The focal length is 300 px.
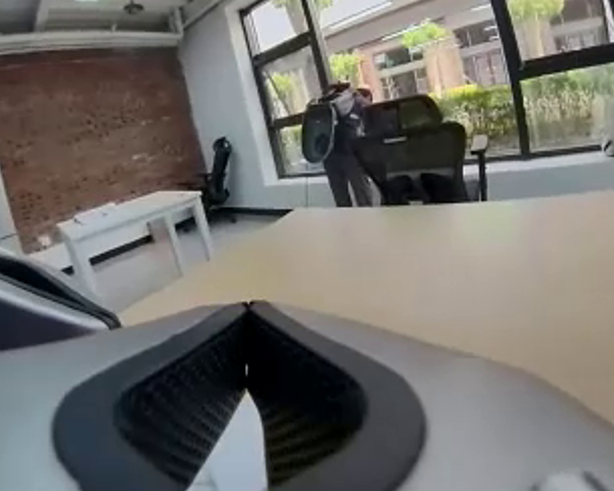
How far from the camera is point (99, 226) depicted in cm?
135.3

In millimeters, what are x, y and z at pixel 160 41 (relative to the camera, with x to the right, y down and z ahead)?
(-1762, -2411, 2787)

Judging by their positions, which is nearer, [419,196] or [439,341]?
[439,341]

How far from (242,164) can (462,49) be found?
2617 mm

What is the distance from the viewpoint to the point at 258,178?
3429mm

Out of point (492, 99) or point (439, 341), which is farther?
point (492, 99)

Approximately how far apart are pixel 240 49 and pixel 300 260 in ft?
10.416

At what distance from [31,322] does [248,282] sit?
536mm

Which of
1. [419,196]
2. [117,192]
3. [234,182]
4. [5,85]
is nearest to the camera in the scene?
[419,196]

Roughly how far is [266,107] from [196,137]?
118.3 centimetres

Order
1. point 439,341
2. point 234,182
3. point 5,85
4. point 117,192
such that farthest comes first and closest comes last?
point 234,182 → point 117,192 → point 5,85 → point 439,341

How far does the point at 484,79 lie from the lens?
2.061 metres

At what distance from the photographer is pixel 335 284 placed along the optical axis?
1.845 ft

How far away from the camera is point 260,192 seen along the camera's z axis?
11.530ft

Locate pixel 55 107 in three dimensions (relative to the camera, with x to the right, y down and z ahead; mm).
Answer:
(-2630, -1291, 2252)

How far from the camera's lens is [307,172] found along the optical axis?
3.401m

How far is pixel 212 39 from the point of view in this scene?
9.424 feet

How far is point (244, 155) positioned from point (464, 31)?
2.609 meters

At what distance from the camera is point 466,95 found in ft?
7.221

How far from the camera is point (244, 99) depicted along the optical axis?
9.965ft

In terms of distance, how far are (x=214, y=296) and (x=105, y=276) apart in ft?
8.495

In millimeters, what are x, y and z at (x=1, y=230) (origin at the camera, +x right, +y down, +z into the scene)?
(-2382, 64, 1717)

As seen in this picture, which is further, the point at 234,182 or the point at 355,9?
the point at 234,182
